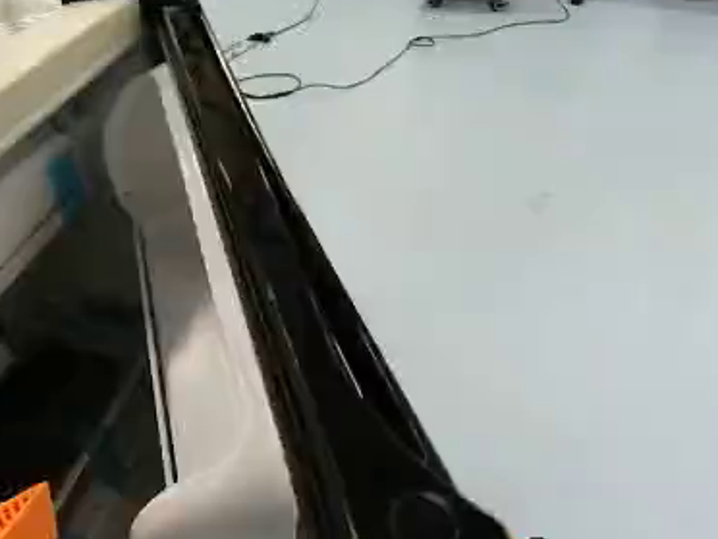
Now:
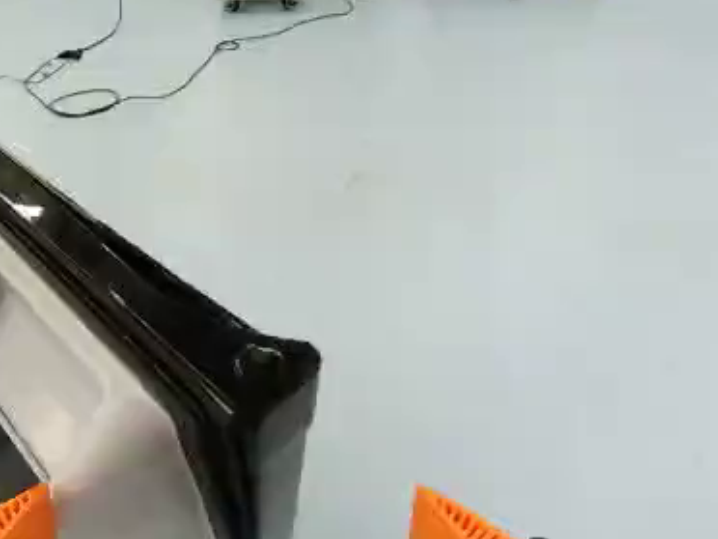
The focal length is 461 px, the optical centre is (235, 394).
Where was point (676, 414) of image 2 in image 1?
out of view
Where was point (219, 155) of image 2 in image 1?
[394, 154]
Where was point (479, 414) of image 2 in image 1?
[648, 486]
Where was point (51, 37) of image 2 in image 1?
[245, 19]
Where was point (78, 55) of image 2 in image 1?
[268, 38]
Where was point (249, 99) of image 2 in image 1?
[437, 100]
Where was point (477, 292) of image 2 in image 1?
[671, 350]
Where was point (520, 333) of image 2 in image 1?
[716, 407]
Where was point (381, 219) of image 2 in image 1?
[566, 248]
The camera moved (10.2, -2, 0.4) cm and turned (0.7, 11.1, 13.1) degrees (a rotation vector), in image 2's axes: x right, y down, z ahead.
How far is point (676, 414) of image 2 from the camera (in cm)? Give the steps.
In image 1: out of view, so can't triangulate
Estimated depth ≈ 101.9 cm
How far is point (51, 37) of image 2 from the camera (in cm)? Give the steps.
In image 1: (245, 19)
Lens distortion: small
Without the rotation = (245, 19) rotated by (-0.7, -11.1, -13.1) degrees = (69, 34)
Disparity in x = 69 - 51 = 18 px
Pixels from centre = 69 - 235 = -166 px
Depth = (focal length × move right - pixels from centre × move ahead) / disparity = (461 × 10.2 - (-166) × 0.4) / 18 = (4702.2 - (-66.4)) / 18 = 4768.6 / 18 = 264.9 cm
